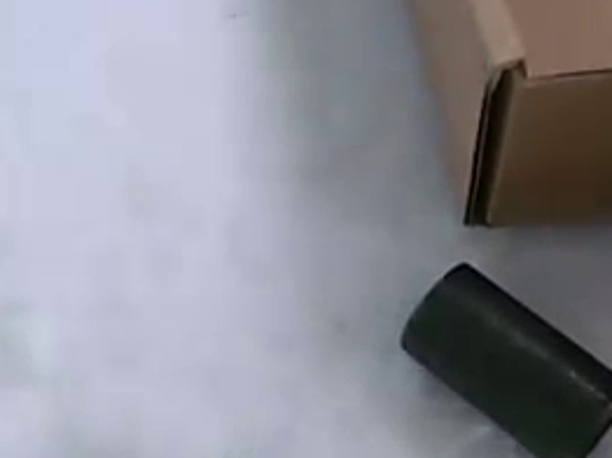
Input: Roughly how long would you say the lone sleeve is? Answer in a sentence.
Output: From one end to the other, the lone sleeve is roughly 37 mm.
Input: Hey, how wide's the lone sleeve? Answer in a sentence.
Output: The physical width of the lone sleeve comes out to 19 mm.
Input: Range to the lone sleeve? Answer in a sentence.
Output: The lone sleeve appears at a camera distance of 172 mm.
